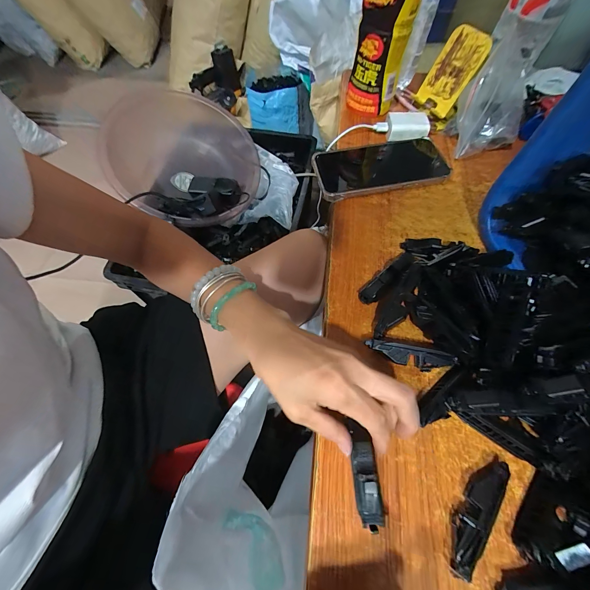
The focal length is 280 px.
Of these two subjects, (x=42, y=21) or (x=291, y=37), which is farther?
(x=42, y=21)

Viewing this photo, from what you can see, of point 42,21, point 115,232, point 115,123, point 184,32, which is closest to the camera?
point 115,232

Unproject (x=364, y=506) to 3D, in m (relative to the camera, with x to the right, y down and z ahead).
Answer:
(0.050, 0.152, 0.199)

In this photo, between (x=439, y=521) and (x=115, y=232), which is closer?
(x=439, y=521)

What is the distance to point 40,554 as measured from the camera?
22.9 centimetres

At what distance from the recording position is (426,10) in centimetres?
36.2

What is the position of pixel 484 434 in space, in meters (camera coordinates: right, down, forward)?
(0.154, 0.113, 0.225)

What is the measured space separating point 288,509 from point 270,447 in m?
0.159

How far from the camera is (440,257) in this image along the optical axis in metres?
0.281

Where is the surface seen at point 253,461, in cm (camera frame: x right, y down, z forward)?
(-10.3, 40.8, 67.8)

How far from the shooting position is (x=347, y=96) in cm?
41.7

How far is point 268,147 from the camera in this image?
89.2 cm

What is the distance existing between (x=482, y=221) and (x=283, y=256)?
0.229 metres

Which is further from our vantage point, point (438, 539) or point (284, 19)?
point (284, 19)

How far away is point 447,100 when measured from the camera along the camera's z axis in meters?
0.383

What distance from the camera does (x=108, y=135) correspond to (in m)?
0.713

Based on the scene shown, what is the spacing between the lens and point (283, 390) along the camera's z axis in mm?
201

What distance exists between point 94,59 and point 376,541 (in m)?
2.476

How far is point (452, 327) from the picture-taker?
9.59 inches

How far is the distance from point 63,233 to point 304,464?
613 millimetres

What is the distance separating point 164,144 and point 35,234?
67.9 cm

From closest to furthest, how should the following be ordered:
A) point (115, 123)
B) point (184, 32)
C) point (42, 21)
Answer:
1. point (115, 123)
2. point (184, 32)
3. point (42, 21)

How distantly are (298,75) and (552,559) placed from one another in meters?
1.041
